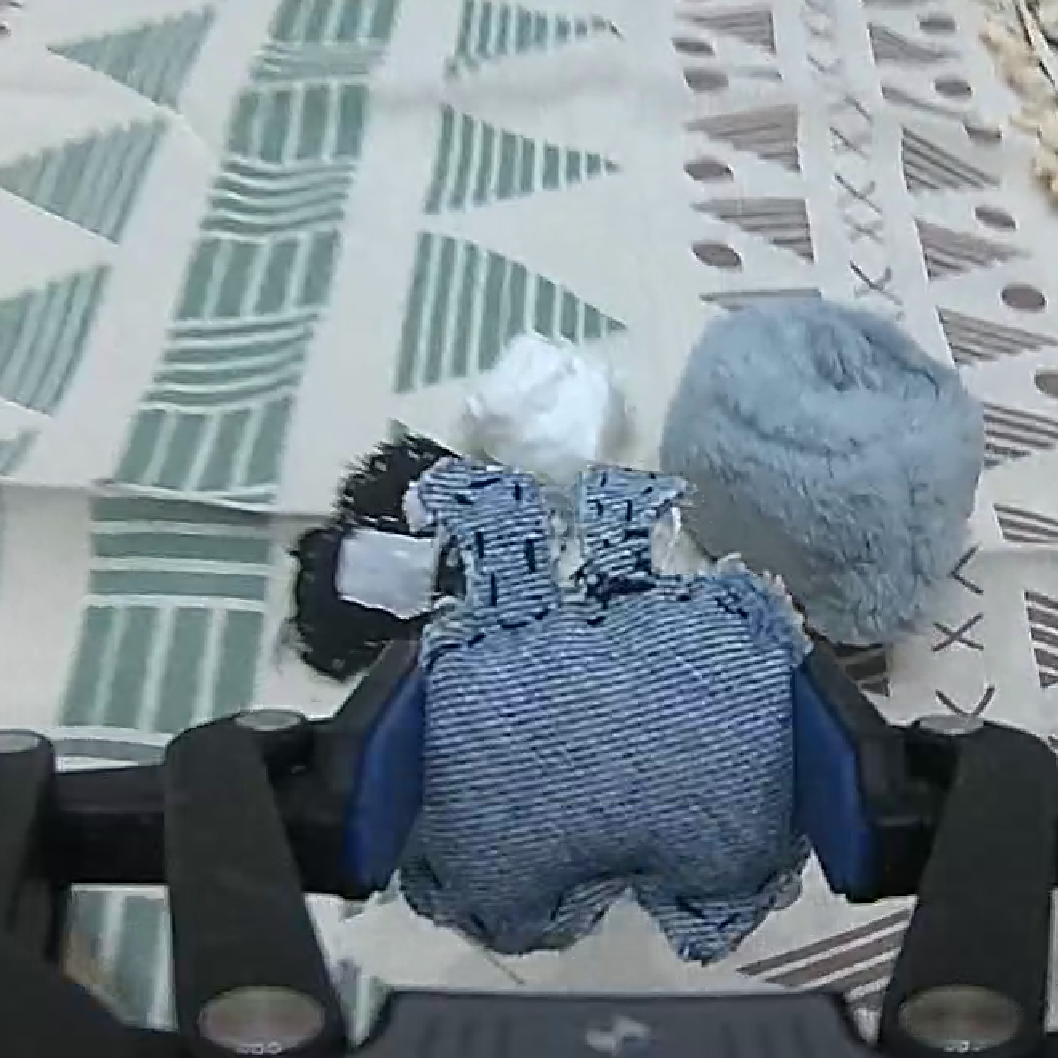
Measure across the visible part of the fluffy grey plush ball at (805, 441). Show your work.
Real size ≈ 8.7 cm
Edge pixels: (687, 356), (963, 555)
Apparent size = √((963 - 687)² + (555 - 356)²) = 340 px
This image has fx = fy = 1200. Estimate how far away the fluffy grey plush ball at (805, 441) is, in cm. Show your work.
Depth = focal length · real size / apparent size = 1200 · 8.7 / 340 = 30.7 cm
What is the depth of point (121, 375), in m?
0.367
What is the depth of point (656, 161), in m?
0.448
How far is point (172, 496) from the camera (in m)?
0.316
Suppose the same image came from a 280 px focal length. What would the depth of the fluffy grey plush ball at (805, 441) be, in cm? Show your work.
Depth = focal length · real size / apparent size = 280 · 8.7 / 340 = 7.2 cm
